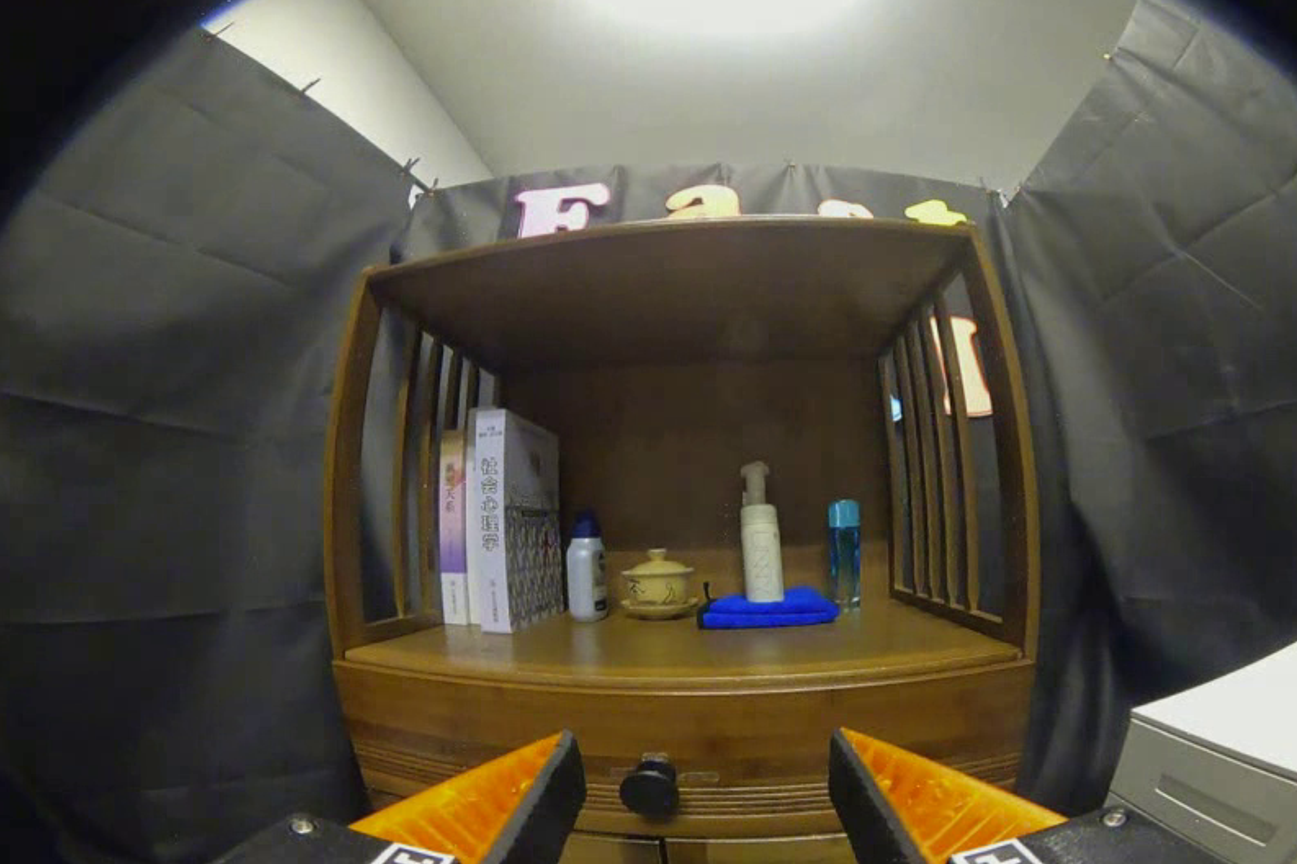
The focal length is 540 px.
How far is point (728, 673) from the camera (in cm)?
36.0
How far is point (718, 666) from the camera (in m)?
0.38
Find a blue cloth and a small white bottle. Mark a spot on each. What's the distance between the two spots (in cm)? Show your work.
Blue cloth: at (802, 611), depth ≈ 51.9 cm
Small white bottle: at (759, 517), depth ≈ 60.9 cm
Difference in the image plane ≈ 11.1 cm
Depth difference = 60.9 − 51.9 = 9.0 cm
Straight-line distance = √(difference in the image plane² + depth difference²) = √(11.1² + 9.0²) = 14.3 cm
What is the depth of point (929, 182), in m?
1.41
